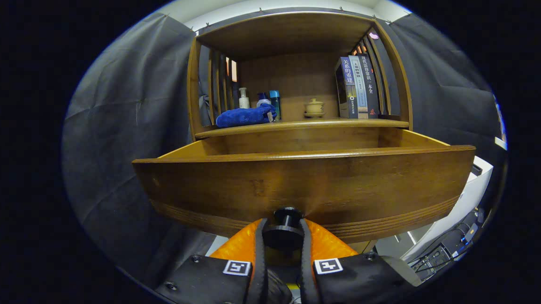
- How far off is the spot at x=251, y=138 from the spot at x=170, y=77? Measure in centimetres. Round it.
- approximately 101 centimetres
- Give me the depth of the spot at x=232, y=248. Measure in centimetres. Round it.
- approximately 9 centimetres
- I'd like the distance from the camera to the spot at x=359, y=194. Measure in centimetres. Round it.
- approximately 12 centimetres
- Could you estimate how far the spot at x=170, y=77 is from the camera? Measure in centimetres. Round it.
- approximately 84 centimetres
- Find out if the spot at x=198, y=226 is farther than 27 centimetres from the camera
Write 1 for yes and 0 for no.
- 0
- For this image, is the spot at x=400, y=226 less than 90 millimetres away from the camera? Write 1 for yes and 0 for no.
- 0
